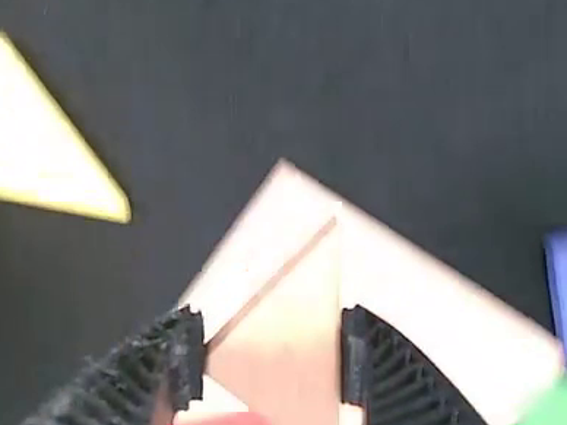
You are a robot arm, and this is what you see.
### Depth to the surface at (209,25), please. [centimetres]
21.5 centimetres

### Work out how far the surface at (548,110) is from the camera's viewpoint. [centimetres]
22.4 centimetres

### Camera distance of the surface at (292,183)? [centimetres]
22.2 centimetres

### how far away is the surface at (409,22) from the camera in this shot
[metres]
0.216 metres

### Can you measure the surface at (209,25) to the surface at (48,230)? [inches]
3.5 inches

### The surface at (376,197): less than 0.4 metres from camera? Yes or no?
yes

